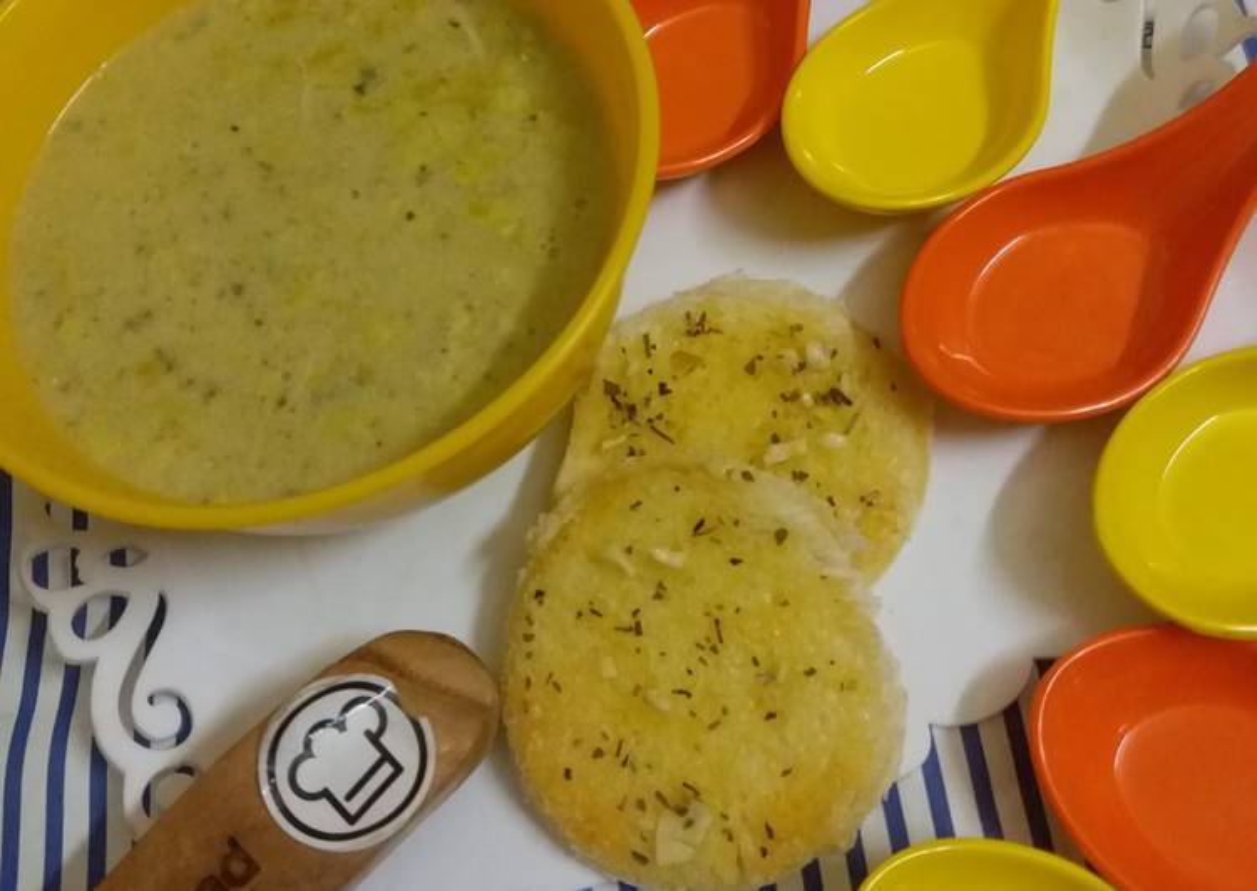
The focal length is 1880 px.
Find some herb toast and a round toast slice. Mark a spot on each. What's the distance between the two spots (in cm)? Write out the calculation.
Herb toast: at (697, 679), depth ≈ 33.9 cm
Round toast slice: at (762, 402), depth ≈ 35.8 cm
Difference in the image plane ≈ 5.2 cm
Depth difference = 35.8 - 33.9 = 1.9 cm
Total distance = √(difference in the image plane² + depth difference²) = √(5.2² + 1.9²) = 5.5 cm
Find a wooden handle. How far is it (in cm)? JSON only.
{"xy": [328, 776], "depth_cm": 31.8}
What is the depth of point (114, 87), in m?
0.36
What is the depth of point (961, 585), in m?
0.34
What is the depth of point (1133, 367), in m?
0.35
